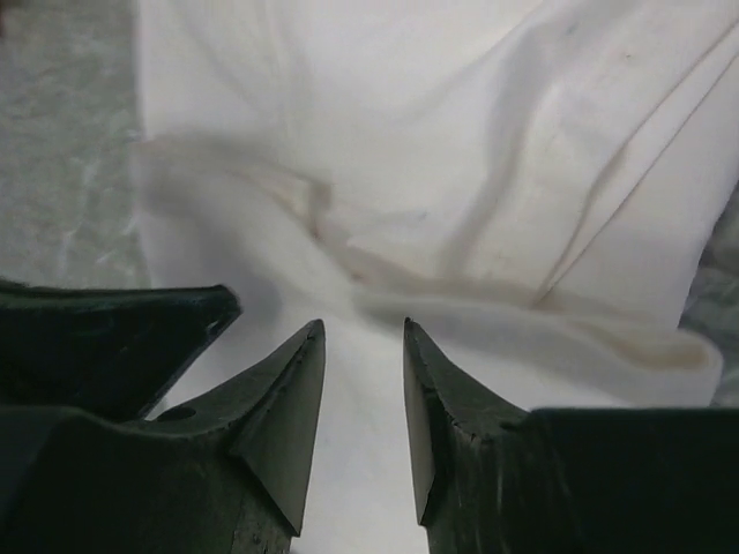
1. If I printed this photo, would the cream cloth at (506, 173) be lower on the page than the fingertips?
no
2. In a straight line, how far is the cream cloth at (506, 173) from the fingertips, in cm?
7 centimetres
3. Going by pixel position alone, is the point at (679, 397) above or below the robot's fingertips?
below
